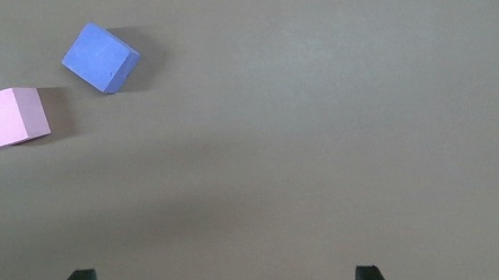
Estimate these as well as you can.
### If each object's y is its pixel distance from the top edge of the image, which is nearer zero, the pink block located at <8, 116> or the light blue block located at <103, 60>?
The light blue block

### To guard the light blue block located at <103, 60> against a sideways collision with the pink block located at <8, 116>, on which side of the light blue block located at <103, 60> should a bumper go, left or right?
Left

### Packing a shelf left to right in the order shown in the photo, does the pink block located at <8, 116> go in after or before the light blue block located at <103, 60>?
Before

